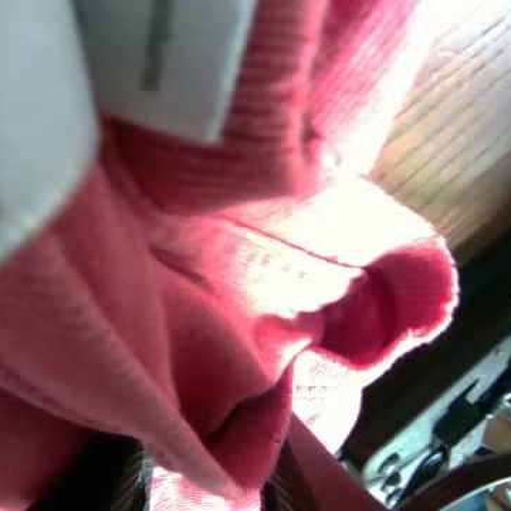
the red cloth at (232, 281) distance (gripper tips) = 3.2 centimetres
